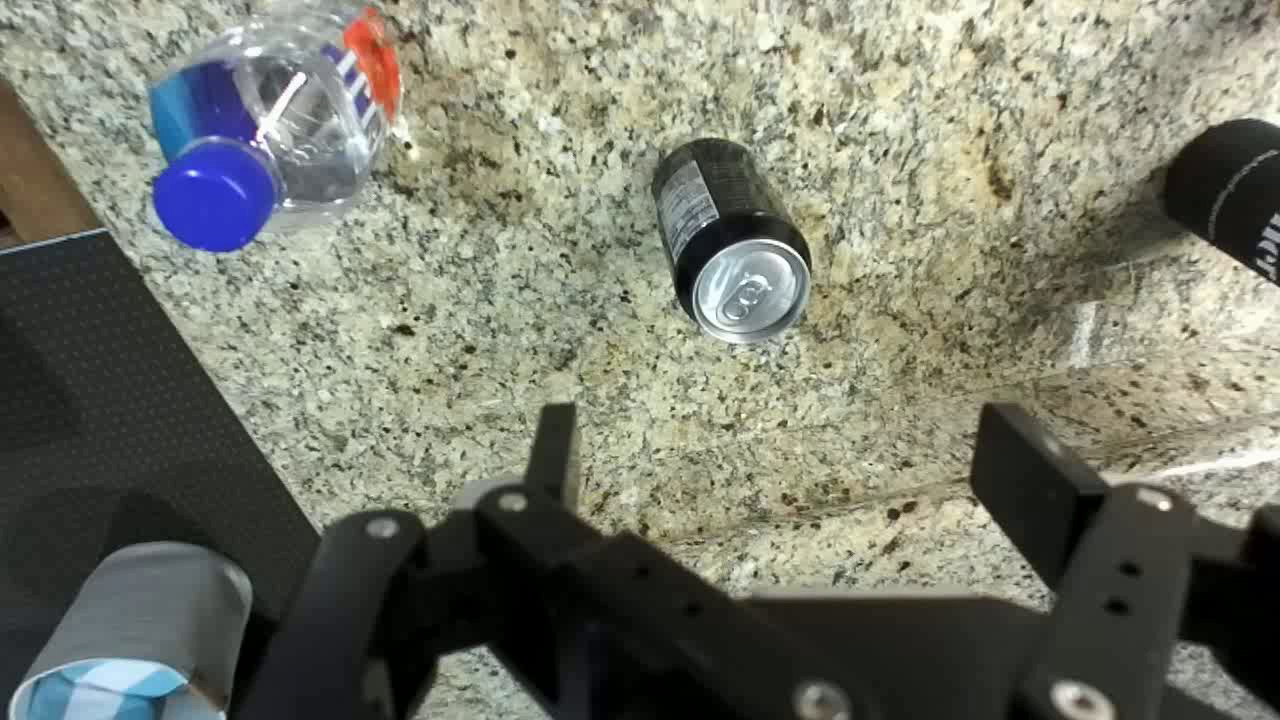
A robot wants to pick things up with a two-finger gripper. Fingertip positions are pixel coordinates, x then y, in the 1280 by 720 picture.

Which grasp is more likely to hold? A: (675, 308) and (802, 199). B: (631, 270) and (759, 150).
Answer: A

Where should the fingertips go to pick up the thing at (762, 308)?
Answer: [[654, 292], [817, 218]]

